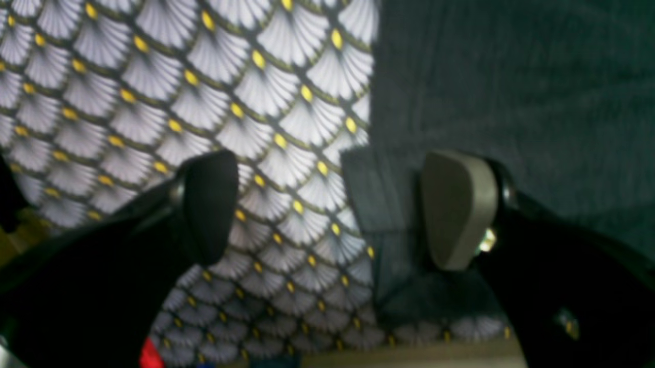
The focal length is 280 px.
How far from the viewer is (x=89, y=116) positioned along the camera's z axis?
158 millimetres

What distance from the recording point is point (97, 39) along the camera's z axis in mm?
140

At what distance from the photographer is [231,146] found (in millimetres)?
157

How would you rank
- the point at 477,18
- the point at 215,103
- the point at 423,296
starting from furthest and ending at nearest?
the point at 423,296
the point at 215,103
the point at 477,18

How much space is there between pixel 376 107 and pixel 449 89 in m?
0.035

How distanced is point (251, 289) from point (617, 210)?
22.6 cm

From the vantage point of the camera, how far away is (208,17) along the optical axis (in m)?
0.130

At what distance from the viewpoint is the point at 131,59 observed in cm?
14.2

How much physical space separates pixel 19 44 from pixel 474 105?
0.242 meters

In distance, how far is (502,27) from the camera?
121 millimetres

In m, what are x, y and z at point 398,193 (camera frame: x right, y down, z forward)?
(0.038, 0.004, 0.159)

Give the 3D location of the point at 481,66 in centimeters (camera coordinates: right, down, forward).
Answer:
(6.9, -5.6, 12.8)

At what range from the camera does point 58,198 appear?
183 mm

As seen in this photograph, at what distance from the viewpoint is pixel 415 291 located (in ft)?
0.602

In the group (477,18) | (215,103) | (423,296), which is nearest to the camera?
(477,18)

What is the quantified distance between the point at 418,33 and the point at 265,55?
0.073 metres

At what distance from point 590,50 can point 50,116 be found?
283mm

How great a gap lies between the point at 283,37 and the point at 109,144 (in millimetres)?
123

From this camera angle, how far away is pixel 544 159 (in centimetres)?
14.2

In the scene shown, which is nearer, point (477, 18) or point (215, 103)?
point (477, 18)

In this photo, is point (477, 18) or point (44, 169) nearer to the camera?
point (477, 18)

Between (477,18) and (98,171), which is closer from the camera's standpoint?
(477,18)

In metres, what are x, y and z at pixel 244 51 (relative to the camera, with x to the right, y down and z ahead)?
(-0.043, -0.066, 0.135)
